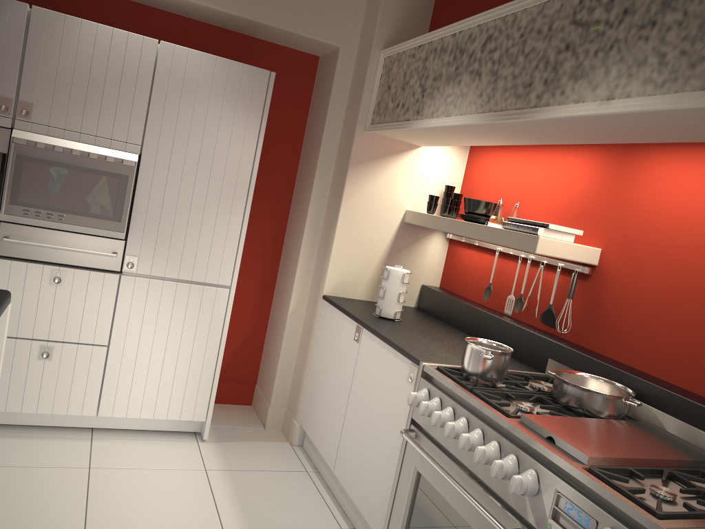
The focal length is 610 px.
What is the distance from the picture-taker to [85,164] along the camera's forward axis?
3.23m

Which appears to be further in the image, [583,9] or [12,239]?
[12,239]

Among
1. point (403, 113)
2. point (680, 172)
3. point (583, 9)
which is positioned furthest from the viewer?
point (403, 113)

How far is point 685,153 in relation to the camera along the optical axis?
2557mm

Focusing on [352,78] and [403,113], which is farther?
[352,78]

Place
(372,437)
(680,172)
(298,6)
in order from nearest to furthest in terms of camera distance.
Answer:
(680,172), (372,437), (298,6)

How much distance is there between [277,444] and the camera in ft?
13.0

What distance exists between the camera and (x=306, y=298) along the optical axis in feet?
13.6

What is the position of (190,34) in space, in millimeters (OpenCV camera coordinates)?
(-1068, -1488, 4020)

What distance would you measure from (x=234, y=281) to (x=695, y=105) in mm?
2646

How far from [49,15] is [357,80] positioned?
177cm

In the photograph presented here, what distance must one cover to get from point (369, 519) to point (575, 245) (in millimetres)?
1610

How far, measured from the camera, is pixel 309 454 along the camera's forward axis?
386 centimetres

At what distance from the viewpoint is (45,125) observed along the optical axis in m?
3.16

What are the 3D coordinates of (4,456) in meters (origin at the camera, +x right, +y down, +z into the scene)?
(-1.79, 1.00, 3.13)

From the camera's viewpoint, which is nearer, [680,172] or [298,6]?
[680,172]

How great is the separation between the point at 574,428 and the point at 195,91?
259cm

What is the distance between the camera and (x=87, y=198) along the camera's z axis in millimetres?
3267

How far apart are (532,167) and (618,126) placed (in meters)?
1.37

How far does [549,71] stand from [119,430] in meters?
3.09

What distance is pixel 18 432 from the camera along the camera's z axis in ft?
11.2

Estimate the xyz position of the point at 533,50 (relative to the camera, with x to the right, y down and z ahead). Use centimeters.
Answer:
(70, -82, 237)

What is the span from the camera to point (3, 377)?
3.28 m
